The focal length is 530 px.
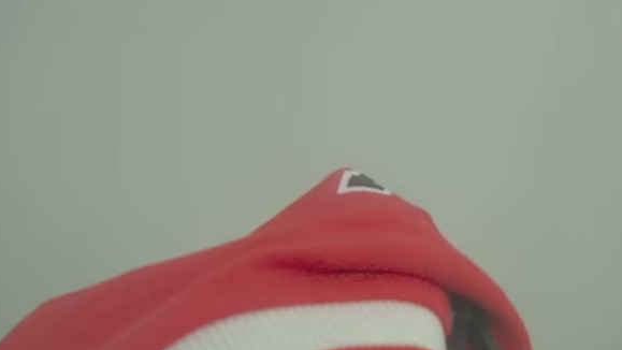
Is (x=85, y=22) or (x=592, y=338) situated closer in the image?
(x=85, y=22)

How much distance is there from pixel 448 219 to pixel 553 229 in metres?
0.14

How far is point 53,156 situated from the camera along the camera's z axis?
22.98 inches

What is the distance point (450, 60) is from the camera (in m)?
0.55

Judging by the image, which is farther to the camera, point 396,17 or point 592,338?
point 592,338

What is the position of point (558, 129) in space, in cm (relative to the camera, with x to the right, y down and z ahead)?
(27.3, -5.6, 56.4)

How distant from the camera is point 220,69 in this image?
1.869 feet

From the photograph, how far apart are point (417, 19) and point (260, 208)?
0.26 m

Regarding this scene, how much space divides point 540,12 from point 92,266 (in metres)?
0.54

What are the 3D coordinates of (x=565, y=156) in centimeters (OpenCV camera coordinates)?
(28.8, -2.7, 57.2)

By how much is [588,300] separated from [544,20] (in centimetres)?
34.9

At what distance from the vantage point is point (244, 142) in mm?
589

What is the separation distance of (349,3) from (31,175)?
0.35 metres

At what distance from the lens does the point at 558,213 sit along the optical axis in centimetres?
59.0

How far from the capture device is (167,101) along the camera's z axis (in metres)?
0.57

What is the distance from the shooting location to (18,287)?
61.4 centimetres

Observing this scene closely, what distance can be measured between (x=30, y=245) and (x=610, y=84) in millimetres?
639

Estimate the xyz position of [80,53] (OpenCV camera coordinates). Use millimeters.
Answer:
(-206, -108, 561)

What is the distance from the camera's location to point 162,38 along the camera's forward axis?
560mm

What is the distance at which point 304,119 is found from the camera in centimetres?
58.2
